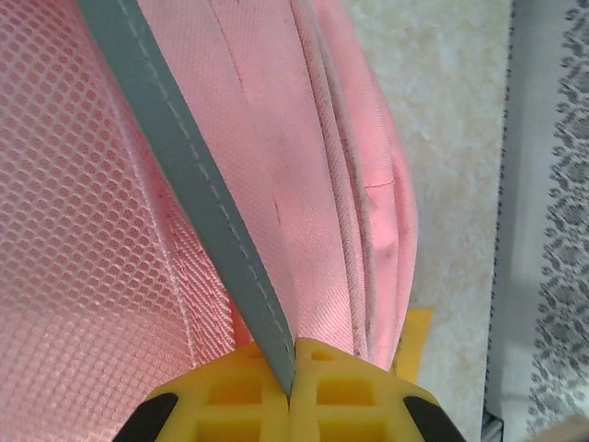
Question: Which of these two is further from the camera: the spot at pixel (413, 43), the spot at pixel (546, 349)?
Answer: The spot at pixel (546, 349)

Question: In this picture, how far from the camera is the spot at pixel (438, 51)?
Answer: 38.8 centimeters

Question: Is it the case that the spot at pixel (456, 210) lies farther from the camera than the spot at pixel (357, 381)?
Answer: Yes

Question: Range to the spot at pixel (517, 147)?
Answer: 54.9 centimeters

